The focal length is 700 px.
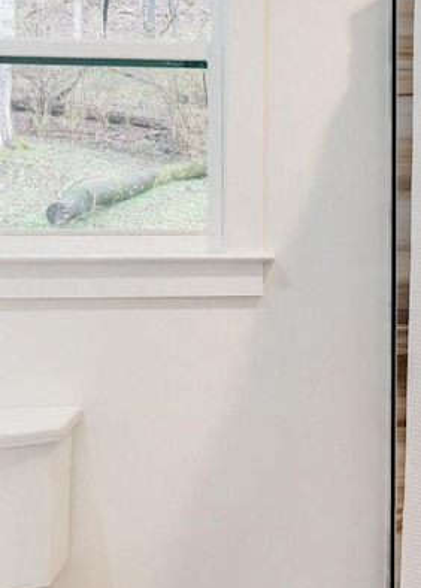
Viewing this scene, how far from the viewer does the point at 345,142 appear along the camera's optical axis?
1621 mm

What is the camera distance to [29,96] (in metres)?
1.63

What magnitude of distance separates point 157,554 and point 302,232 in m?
0.81

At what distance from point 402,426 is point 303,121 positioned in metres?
0.74

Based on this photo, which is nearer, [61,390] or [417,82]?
[417,82]

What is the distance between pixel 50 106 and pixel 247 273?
2.00 ft

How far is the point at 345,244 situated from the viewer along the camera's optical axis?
1650mm

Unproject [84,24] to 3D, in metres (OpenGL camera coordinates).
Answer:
(-0.30, 0.64, -1.62)

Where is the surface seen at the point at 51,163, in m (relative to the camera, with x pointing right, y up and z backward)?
(-0.38, 0.31, -1.65)

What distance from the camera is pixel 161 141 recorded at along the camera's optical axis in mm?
1665

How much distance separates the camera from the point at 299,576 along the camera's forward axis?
1.72 metres

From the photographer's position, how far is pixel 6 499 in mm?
1466

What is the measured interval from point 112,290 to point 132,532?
1.82 feet

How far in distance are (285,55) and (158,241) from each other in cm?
53

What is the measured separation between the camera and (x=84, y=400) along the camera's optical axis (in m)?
1.64

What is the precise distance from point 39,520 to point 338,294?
81 cm

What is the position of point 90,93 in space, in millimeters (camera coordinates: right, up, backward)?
(-284, 479, -1633)

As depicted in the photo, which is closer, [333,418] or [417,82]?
[417,82]

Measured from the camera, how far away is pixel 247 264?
1.62 meters

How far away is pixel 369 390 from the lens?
1.69 m

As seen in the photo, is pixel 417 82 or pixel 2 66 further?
pixel 2 66
